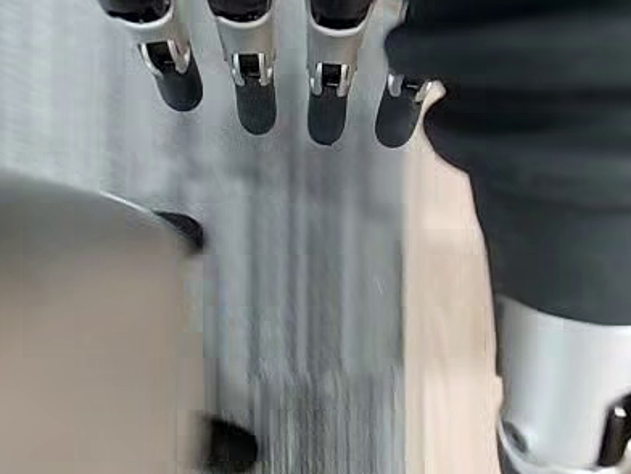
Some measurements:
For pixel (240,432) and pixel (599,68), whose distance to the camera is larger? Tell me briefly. That's pixel (240,432).
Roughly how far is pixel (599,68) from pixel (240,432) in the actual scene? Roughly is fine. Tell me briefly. That's roughly 0.64 m.
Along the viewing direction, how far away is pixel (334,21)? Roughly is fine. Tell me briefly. I'd estimate 0.14 m.
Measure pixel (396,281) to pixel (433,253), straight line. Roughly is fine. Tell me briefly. About 0.08 m.
